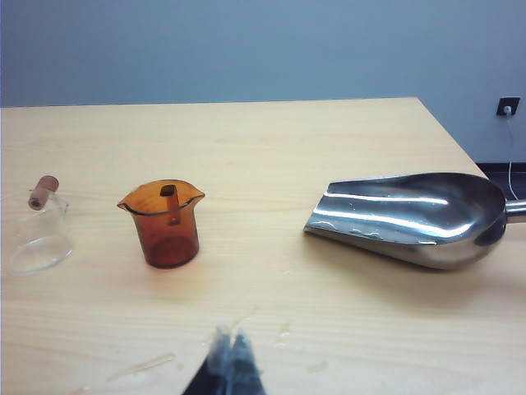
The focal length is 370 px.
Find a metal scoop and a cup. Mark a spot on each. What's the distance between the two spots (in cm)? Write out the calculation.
Metal scoop: at (411, 217), depth ≈ 34.7 cm
Cup: at (165, 223), depth ≈ 30.5 cm
Offset across the image ≈ 21.6 cm
Depth offset = 34.7 - 30.5 = 4.2 cm
Straight-line distance = sqrt(offset across the image^2 + depth offset^2) = sqrt(21.6^2 + 4.2^2) = 22.0 cm
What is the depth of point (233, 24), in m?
1.646
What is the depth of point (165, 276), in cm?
32.3
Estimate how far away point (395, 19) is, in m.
1.619
